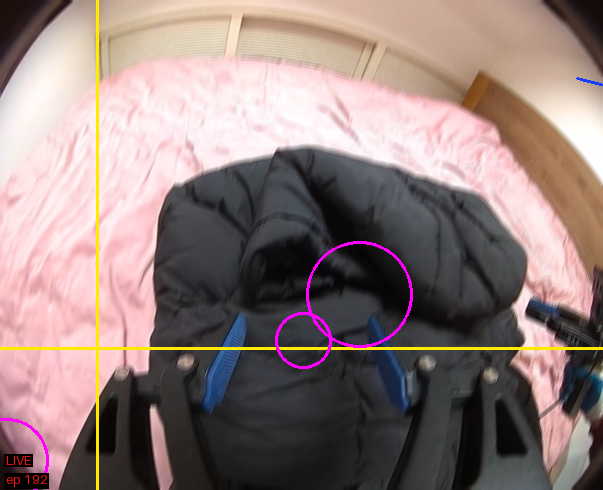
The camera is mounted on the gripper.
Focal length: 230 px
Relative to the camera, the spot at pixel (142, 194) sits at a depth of 27.1 centimetres.
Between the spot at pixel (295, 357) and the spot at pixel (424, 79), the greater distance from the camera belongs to the spot at pixel (424, 79).
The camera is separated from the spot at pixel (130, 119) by 35.4 centimetres.
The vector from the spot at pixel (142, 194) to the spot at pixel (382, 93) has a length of 93.2 centimetres.
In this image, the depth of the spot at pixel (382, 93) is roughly 74.7 centimetres.
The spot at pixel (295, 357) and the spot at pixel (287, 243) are 8.7 centimetres apart.
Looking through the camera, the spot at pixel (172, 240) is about 17.8 centimetres away.
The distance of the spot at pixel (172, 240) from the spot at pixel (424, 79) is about 157.4 centimetres.
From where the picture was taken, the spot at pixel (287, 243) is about 16.2 centimetres away.
